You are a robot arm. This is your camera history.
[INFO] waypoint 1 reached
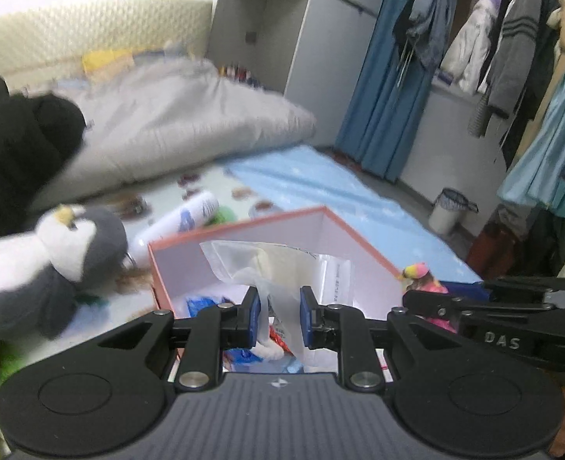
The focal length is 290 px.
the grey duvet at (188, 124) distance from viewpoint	66.1cm
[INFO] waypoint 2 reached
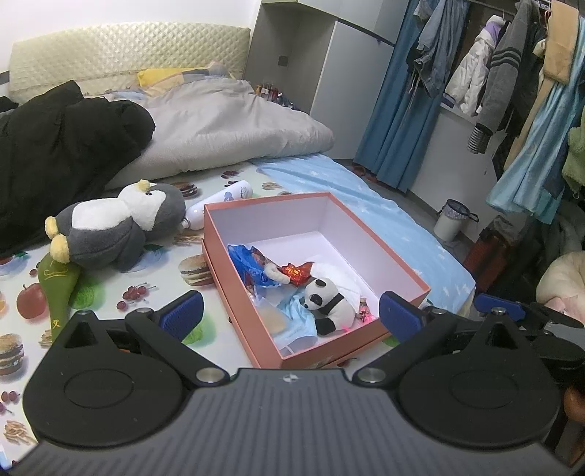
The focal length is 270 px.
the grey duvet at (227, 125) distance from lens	98.0cm
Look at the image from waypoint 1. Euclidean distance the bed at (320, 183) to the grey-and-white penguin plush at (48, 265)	68.7cm
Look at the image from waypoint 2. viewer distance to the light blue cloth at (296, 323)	45.3cm
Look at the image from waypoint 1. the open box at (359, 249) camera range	45.9cm
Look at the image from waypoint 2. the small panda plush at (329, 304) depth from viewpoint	46.1cm
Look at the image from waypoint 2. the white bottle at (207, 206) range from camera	51.1cm
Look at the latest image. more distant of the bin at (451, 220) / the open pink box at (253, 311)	The bin
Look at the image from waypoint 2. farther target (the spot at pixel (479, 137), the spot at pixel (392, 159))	The spot at pixel (392, 159)
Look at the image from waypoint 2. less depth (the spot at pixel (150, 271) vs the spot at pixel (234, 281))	The spot at pixel (234, 281)
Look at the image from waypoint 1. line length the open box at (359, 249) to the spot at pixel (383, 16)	219.4cm
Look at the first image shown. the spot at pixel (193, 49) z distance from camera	155.4cm
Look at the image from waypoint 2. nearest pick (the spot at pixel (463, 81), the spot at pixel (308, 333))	The spot at pixel (308, 333)
